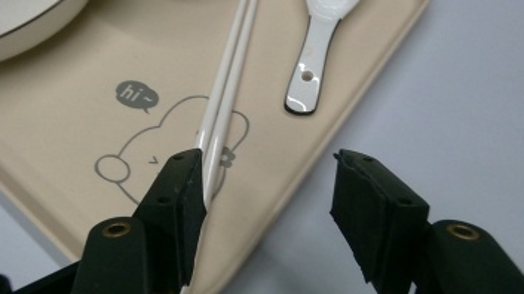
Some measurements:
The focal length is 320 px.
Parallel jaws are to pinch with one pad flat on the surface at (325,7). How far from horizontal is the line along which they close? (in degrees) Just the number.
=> 88
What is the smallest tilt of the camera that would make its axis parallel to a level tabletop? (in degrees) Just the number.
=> 57
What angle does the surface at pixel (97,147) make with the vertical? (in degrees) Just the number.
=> 89
